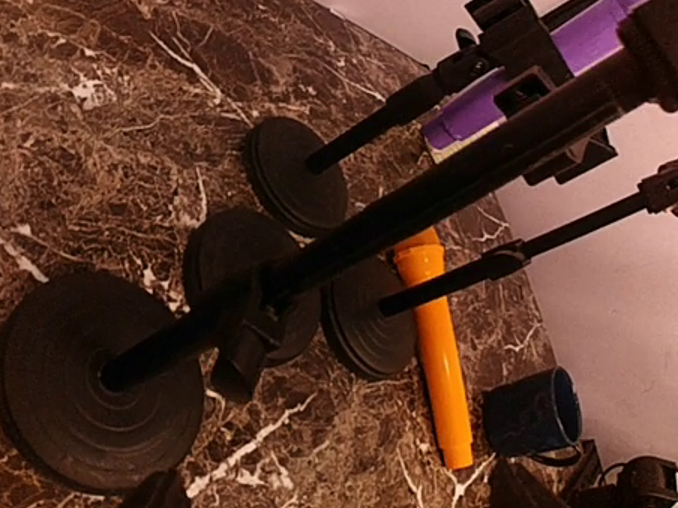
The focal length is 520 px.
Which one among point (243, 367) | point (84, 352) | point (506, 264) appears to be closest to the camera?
point (243, 367)

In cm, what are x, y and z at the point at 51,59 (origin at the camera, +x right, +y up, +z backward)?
(-18.6, 12.4, -28.0)

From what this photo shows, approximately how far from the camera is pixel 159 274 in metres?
0.294

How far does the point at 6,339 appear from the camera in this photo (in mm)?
200

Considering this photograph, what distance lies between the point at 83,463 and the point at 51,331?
6.3 centimetres

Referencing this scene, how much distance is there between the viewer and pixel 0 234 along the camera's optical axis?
22.2 centimetres

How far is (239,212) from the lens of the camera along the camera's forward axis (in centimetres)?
34.3

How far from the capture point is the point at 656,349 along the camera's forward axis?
738 mm

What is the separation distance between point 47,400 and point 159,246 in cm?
12.6

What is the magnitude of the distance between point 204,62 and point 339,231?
0.326 metres

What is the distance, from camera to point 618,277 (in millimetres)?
784

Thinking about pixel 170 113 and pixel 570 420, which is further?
pixel 570 420

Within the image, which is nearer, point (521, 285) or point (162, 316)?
point (162, 316)

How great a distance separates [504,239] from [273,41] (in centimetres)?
48.4

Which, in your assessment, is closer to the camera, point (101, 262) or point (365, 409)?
point (101, 262)

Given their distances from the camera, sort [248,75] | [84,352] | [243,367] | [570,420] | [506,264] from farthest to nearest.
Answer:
[570,420] → [248,75] → [506,264] → [84,352] → [243,367]

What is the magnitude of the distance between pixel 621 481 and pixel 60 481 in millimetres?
647

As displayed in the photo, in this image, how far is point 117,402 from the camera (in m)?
0.224

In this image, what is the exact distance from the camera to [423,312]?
1.516 ft

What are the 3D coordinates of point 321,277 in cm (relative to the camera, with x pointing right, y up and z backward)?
(-0.5, -0.7, -14.0)

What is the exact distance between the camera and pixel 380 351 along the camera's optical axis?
399 mm

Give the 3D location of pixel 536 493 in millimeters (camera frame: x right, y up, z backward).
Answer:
(33, -40, -76)
